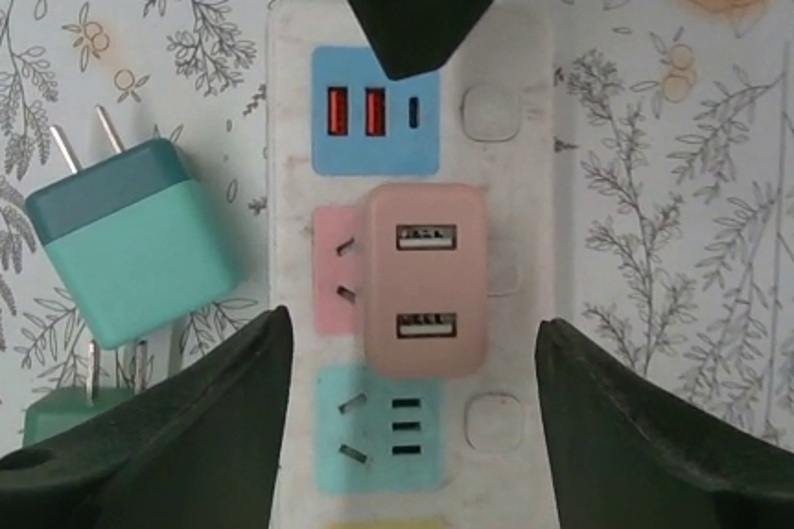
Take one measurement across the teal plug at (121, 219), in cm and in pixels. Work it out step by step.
Physical size ≈ 4.2 cm
Endpoints: (48, 256), (198, 182)
Size in pixels = √((198 - 48)² + (256 - 182)²) = 167 px
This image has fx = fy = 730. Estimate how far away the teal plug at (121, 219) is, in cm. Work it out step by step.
Depth = focal length × physical size / size in pixels = 730 × 4.2 / 167 = 18.4 cm
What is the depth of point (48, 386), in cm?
20.9
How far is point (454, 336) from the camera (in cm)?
14.9
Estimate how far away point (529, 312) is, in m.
0.198
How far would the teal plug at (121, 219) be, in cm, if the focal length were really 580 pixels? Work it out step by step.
Depth = focal length × physical size / size in pixels = 580 × 4.2 / 167 = 14.6 cm
